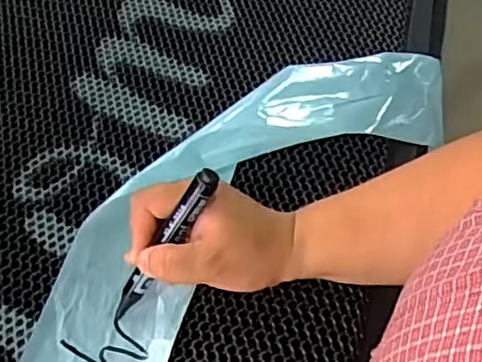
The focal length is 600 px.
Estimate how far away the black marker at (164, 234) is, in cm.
41.1
